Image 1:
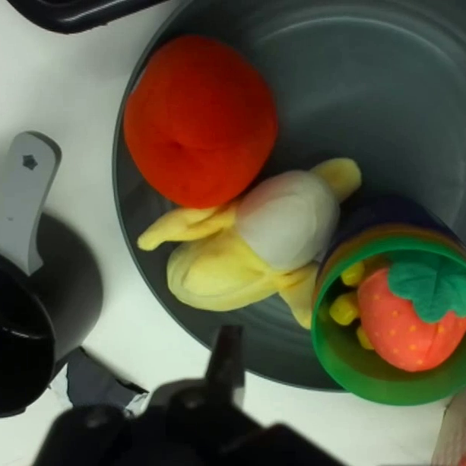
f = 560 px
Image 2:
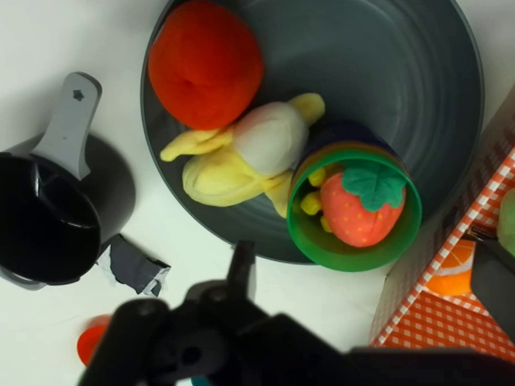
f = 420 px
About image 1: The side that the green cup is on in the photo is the right.
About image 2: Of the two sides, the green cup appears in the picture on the right.
